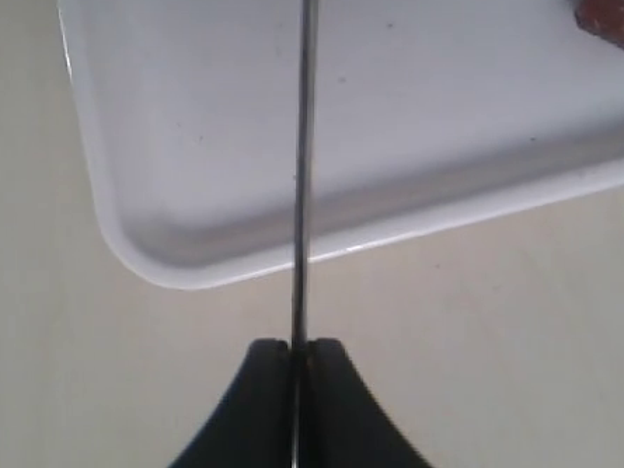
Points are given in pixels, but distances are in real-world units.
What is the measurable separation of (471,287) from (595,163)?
0.162 feet

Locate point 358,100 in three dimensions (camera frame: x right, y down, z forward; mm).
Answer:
(15, -42, 215)

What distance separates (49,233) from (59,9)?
7.8 centimetres

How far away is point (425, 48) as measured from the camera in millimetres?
213

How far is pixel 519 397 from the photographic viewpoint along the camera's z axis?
0.646 feet

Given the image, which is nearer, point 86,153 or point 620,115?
point 620,115

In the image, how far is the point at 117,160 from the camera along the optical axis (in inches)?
8.91

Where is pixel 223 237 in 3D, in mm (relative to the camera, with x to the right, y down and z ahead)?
(-28, 1, 217)

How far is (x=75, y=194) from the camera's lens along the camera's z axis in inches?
9.03

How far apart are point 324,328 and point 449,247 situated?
0.044 metres

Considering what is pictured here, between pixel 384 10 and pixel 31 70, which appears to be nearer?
pixel 384 10

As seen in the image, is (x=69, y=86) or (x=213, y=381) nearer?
(x=213, y=381)

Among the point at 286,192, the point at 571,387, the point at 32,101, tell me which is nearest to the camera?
the point at 571,387

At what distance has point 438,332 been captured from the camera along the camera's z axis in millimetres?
203

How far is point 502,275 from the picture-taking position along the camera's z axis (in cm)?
20.2

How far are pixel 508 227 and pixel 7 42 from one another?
0.182 metres

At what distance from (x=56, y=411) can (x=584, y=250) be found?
167mm

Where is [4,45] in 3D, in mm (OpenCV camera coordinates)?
(-109, -67, 242)

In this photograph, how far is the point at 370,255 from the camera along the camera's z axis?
0.686ft

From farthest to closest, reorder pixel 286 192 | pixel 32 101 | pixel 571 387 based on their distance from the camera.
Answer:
pixel 32 101 > pixel 286 192 > pixel 571 387

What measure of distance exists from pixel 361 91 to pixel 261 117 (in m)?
0.033

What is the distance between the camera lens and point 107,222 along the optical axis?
0.716 feet

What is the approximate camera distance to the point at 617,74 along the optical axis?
202 millimetres
